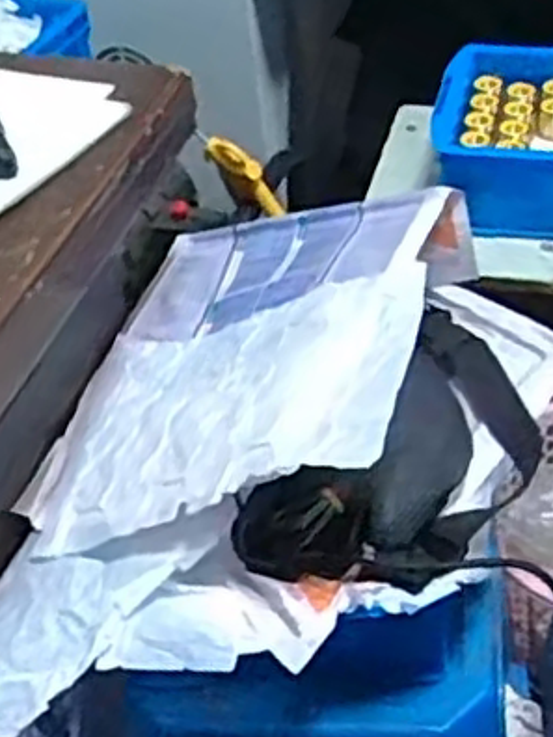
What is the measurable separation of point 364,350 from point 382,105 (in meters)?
0.857

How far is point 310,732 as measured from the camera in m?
0.757

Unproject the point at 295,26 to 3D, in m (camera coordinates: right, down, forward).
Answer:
(0.025, -0.441, 1.361)

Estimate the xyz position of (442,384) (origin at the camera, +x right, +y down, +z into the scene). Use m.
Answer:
(0.125, 0.012, 0.790)

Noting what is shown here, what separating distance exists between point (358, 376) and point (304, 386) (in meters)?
0.040

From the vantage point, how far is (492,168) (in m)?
1.068

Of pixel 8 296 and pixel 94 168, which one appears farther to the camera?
pixel 94 168

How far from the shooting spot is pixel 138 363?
33.59 inches

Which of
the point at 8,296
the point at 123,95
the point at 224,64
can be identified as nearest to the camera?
the point at 8,296

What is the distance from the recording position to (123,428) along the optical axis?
0.786m

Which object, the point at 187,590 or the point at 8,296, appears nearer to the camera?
the point at 8,296

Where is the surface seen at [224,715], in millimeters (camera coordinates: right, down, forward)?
(-35, 244, 763)

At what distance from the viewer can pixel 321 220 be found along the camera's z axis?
880 millimetres

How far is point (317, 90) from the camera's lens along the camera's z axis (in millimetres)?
1436

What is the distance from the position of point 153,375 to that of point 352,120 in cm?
76.6

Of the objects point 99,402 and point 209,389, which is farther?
point 99,402

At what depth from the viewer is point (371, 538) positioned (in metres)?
0.691

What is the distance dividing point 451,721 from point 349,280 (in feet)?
1.043

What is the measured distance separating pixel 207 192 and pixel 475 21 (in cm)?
40.2

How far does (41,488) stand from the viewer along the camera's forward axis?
2.590 feet

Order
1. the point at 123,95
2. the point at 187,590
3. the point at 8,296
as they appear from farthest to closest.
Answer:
the point at 123,95
the point at 187,590
the point at 8,296

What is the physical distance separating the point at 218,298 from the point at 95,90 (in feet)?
0.646

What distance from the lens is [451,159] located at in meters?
1.074
